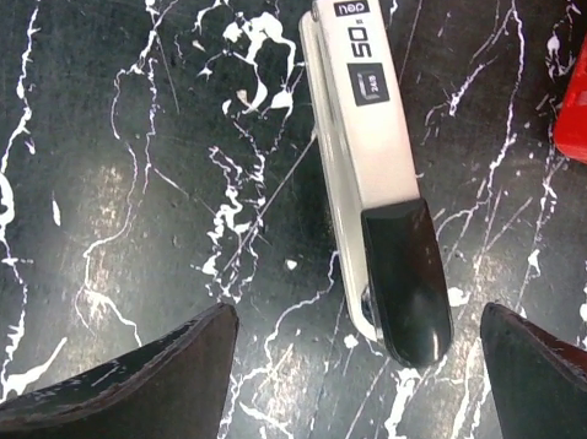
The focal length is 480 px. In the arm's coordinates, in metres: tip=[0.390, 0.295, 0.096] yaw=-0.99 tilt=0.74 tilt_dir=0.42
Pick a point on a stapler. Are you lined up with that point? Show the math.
Stapler: pixel (383, 229)
Spot straight below the gripper: (337, 274)
Offset right in the image ≈ 0.012 m
Offset up in the image ≈ 0.026 m
Image right, in the arm's axes = (cos(yaw), sin(yaw)) = (cos(-0.99), sin(-0.99)) = (0.549, -0.836)
Image up, in the arm's axes = (-sin(yaw), cos(yaw)) = (0.836, 0.549)
Move = offset right * image right + offset up * image up = 0.012 * (0.549, -0.836) + 0.026 * (0.836, 0.549) = (0.028, 0.004) m
New position = tip + move = (0.390, 0.295) + (0.028, 0.004) = (0.418, 0.299) m
Length of the move = sqrt(0.028^2 + 0.004^2) = 0.028 m
Lined up (within 0.02 m)? 0.028 >= 0.02, so no
